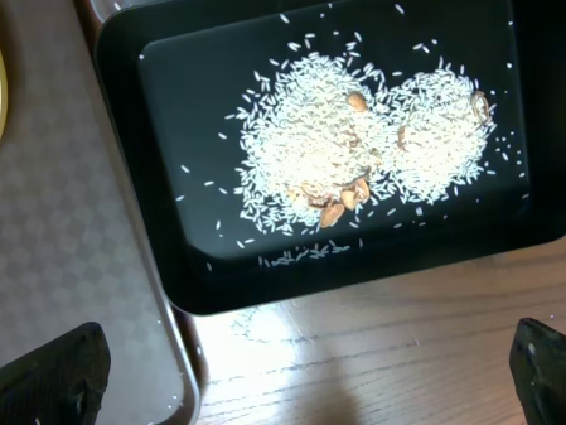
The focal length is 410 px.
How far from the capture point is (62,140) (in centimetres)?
28.0

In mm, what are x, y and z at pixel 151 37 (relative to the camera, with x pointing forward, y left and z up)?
(261, 83, 111)

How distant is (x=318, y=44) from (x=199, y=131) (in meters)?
0.097

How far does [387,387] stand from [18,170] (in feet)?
1.029

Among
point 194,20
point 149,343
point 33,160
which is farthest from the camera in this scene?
point 149,343

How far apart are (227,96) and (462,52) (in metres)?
0.160

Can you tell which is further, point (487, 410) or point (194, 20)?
point (487, 410)

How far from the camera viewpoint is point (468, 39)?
264mm

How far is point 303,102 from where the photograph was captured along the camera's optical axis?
0.895 ft

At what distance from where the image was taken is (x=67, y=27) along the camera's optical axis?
265 millimetres

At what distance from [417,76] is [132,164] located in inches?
7.67

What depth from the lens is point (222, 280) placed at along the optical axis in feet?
0.973

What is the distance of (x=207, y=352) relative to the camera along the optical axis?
31.5 centimetres

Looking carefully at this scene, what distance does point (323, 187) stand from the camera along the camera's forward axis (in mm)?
284

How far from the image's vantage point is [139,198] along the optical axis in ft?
0.859

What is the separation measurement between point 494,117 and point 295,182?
145 mm

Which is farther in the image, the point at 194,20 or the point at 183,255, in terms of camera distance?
the point at 183,255

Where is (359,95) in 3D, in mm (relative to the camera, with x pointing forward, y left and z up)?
(271, -52, 79)

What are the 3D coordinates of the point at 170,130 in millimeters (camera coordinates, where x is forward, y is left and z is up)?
(278, 75, 55)

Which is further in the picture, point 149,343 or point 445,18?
point 149,343

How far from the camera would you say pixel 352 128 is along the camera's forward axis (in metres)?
0.275

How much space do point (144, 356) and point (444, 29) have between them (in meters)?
0.315

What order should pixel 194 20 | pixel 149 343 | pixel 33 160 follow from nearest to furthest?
pixel 194 20
pixel 33 160
pixel 149 343
